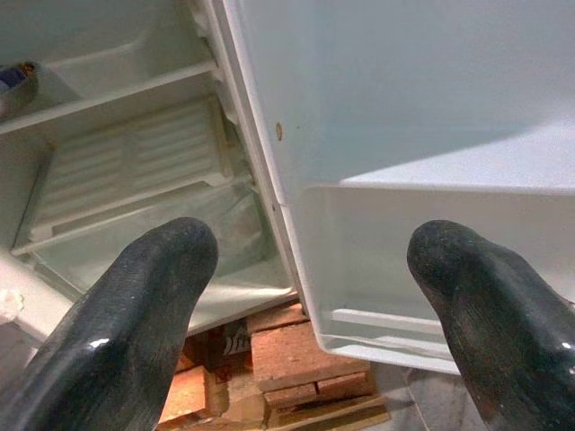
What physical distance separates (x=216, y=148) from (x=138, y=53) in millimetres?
202

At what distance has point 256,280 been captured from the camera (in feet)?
2.390

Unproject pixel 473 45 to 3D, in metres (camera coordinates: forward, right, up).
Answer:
(0.275, 0.140, 0.129)

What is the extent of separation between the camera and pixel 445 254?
86 mm

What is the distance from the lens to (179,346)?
0.086 meters

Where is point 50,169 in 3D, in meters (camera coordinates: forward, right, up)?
(0.645, -0.423, 0.081)

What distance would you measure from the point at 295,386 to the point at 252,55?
629 millimetres

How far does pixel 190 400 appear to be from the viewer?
763 millimetres

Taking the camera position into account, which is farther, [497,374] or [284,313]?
[284,313]

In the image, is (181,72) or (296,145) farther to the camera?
(181,72)

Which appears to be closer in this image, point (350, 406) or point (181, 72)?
point (181, 72)

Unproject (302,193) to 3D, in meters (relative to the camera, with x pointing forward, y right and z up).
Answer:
(0.332, 0.012, 0.019)

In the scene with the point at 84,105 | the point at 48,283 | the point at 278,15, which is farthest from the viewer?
the point at 48,283

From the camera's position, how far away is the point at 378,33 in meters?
0.284

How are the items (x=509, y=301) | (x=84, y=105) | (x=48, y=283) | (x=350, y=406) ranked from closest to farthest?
(x=509, y=301) → (x=84, y=105) → (x=48, y=283) → (x=350, y=406)

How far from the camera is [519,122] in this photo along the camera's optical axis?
12.01 inches

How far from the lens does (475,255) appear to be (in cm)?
7.6

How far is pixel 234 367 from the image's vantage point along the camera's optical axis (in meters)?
0.853

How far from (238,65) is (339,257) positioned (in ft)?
0.987

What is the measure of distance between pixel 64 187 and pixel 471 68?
0.615m

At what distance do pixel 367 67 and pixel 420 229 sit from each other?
9.63 inches

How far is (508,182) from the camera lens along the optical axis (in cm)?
27.9

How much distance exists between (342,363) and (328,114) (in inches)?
19.13
